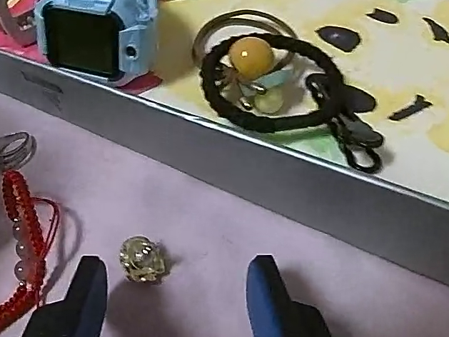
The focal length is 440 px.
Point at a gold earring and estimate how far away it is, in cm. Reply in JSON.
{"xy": [144, 258], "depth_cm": 13.5}
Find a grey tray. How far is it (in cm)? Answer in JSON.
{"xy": [283, 176], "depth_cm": 12.3}
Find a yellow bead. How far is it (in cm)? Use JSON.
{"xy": [251, 51], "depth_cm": 16.2}
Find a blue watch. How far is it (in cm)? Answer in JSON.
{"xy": [94, 33], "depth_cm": 17.4}
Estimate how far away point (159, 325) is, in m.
0.125
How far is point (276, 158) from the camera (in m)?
0.117
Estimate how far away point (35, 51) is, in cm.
22.2
